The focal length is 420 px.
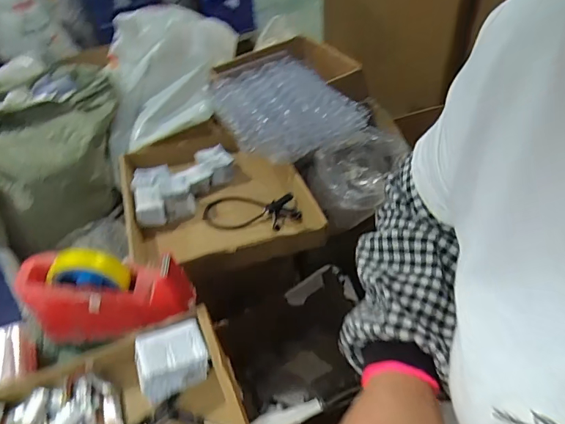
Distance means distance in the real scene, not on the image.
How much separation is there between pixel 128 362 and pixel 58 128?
2.918 feet

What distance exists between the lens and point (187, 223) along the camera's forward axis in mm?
880

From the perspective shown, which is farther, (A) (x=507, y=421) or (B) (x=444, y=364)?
(B) (x=444, y=364)

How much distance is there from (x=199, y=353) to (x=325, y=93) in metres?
0.70

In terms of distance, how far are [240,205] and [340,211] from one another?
0.796ft

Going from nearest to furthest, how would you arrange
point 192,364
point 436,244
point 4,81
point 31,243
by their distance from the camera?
point 436,244 → point 192,364 → point 31,243 → point 4,81

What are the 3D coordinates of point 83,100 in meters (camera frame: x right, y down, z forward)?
(-0.610, -0.340, 1.258)

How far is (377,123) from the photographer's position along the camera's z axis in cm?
100.5

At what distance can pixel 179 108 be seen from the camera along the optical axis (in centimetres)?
136.3

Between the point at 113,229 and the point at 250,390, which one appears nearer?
the point at 250,390

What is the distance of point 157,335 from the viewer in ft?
1.61

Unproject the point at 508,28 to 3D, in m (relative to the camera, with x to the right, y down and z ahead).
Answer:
(0.110, -0.090, 0.215)

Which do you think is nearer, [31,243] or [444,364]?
[444,364]

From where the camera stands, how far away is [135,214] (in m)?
0.84

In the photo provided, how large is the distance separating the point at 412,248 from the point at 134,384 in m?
0.38

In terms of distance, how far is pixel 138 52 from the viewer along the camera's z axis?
4.431 feet

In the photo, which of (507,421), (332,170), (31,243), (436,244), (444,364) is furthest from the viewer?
(31,243)

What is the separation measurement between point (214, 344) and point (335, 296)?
0.61 m

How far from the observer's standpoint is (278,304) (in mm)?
1018

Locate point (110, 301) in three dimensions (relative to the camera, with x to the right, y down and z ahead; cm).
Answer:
(-21.0, 10.9, 50.3)

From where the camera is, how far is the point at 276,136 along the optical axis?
2.955 ft

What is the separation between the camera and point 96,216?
131.4 centimetres

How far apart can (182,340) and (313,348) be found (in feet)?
1.99
